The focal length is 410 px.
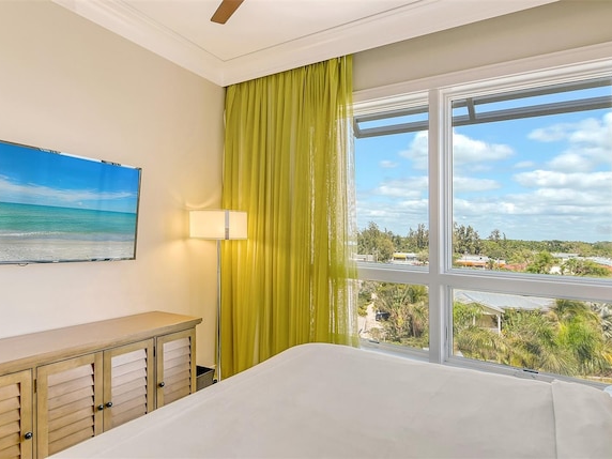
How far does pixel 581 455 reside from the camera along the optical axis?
1.06 meters

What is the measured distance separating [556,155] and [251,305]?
2379mm

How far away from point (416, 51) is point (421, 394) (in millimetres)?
2315

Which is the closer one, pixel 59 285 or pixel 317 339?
pixel 59 285

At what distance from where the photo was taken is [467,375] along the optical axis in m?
1.71

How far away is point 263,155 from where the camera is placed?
11.1 ft

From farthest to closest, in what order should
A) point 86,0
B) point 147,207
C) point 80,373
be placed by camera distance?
point 147,207 > point 86,0 > point 80,373

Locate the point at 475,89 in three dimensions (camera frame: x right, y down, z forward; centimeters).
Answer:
(112, -93, 274)

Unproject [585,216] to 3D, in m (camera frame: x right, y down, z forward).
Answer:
(1.62, -0.07, 2.42)

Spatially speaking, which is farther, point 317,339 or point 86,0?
point 317,339

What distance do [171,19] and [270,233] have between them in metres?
1.70

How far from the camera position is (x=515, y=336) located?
8.58 ft

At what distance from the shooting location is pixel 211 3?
2601 millimetres

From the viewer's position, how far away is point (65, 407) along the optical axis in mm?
1977

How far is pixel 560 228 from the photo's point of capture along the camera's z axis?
249 cm

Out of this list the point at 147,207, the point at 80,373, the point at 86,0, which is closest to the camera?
the point at 80,373

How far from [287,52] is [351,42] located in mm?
541

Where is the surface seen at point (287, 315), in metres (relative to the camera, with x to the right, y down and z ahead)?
(-0.15, 0.68, 3.22)

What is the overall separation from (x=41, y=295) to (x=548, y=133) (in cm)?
314

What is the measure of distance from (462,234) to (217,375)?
2.25 m

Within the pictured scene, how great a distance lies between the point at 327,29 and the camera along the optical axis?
2939 mm

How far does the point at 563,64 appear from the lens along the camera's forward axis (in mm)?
2391

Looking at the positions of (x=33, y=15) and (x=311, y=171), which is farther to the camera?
(x=311, y=171)
